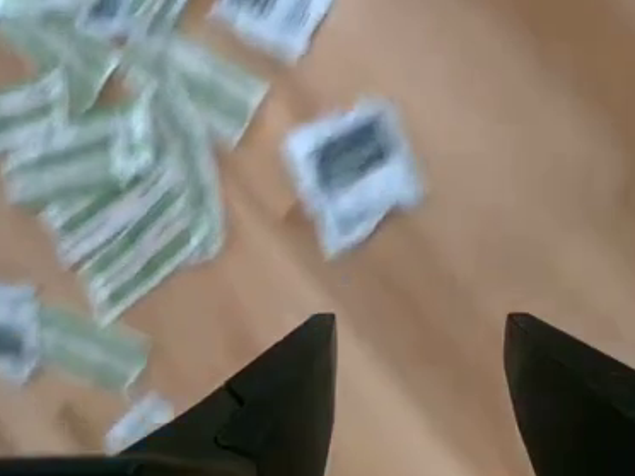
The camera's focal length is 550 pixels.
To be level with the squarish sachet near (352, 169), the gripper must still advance 5.3 in.
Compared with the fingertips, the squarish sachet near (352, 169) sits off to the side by 0.8 in left.
